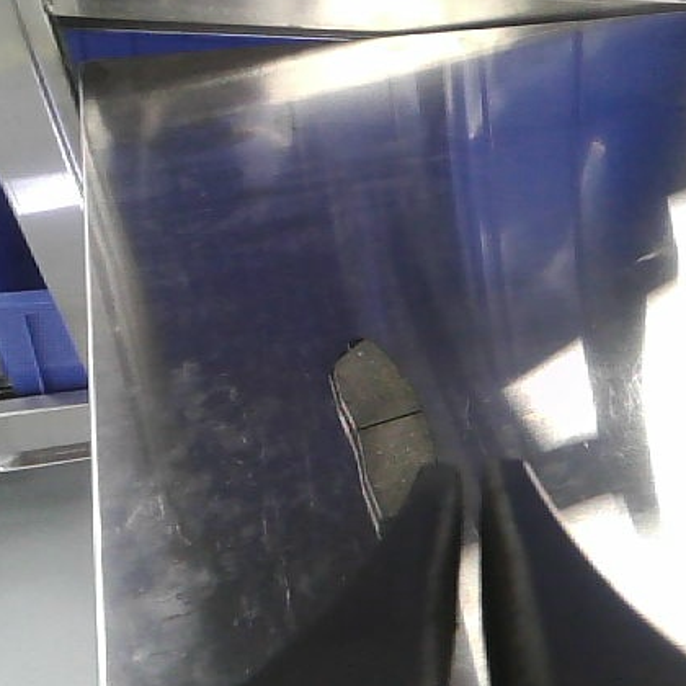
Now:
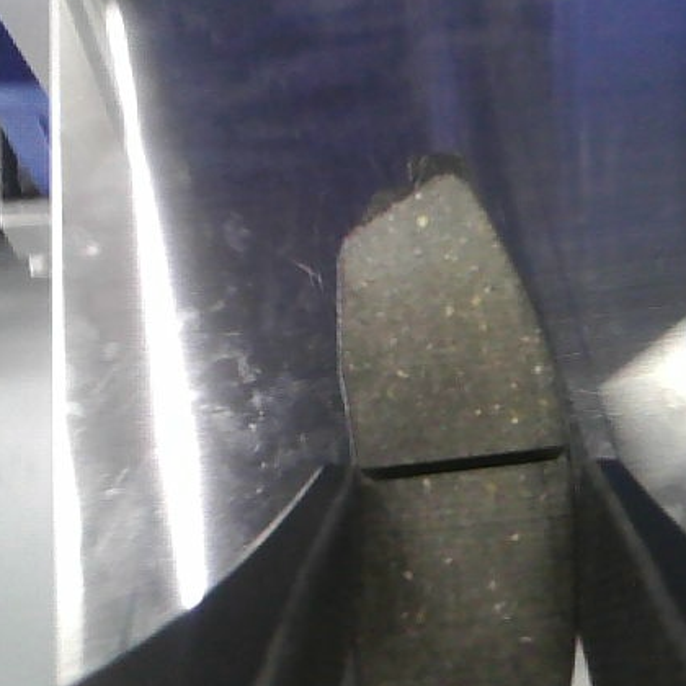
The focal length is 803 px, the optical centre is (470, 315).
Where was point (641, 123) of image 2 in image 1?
[518, 220]
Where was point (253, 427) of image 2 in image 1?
[244, 432]
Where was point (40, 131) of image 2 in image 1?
[24, 326]
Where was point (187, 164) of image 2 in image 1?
[184, 264]
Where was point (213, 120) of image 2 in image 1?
[202, 235]
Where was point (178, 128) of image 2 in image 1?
[177, 242]
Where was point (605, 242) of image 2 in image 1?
[499, 296]
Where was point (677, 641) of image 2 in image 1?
on the gripper
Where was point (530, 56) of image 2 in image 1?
[434, 184]
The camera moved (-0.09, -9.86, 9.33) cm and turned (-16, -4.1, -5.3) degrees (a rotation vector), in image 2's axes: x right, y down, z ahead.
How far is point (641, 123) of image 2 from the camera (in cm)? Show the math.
In image 1: (518, 220)
Lens distortion: small
With the camera's turn undone = (518, 220) rotated by (16, 4.1, 5.3) degrees = (603, -15)
Disparity in y = -15 - 123 = -138 px
Pixels from centre = -15 - 315 = -330 px
Depth = (focal length * move down - pixels from centre * move ahead) / disparity = (803 * (-9.86) - (-330) * 9.33) / (-138) = (-7917.58 - (-3078.9)) / (-138) = -4838.68 / (-138) = 35.1 cm
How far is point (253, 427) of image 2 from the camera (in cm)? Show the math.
In image 1: (244, 432)
Lens distortion: small
With the camera's turn undone = (244, 432) rotated by (16, 4.1, 5.3) degrees = (305, 188)
Disparity in y = 188 - 427 = -239 px
Pixels from centre = 188 - 315 = -127 px
Depth = (focal length * move down - pixels from centre * move ahead) / disparity = (803 * (-9.86) - (-127) * 9.33) / (-239) = (-7917.58 - (-1184.91)) / (-239) = -6732.67 / (-239) = 28.2 cm
